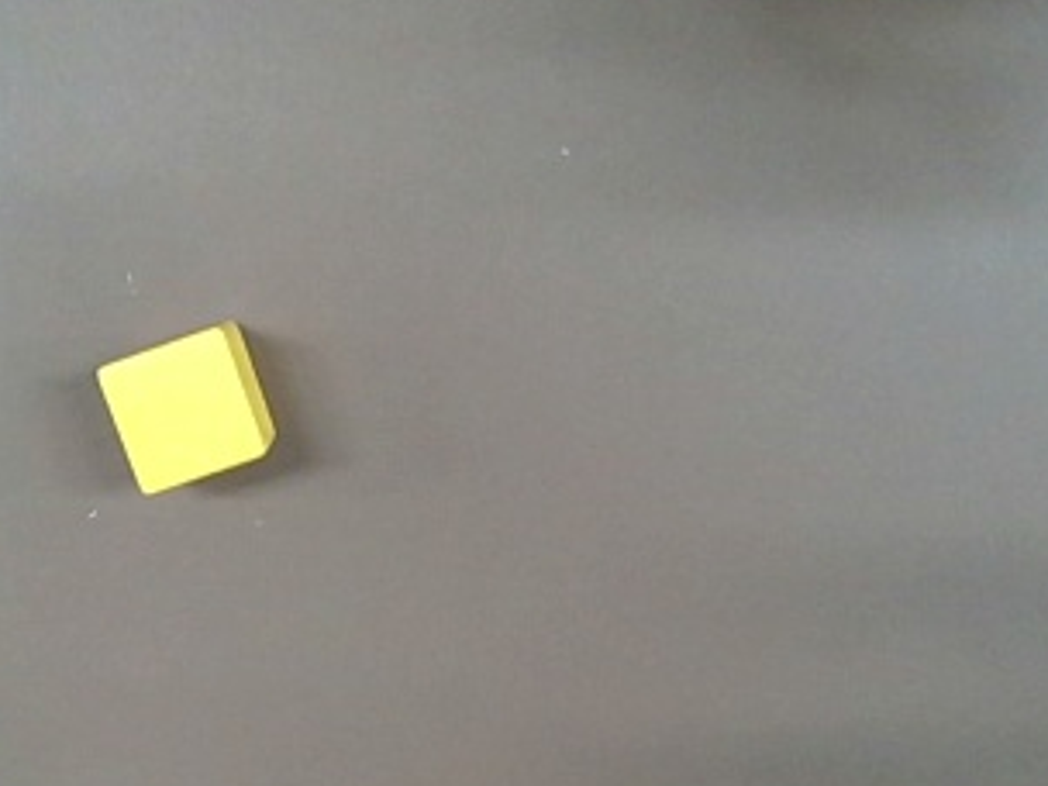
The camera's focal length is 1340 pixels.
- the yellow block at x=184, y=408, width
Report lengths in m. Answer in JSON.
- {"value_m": 0.054}
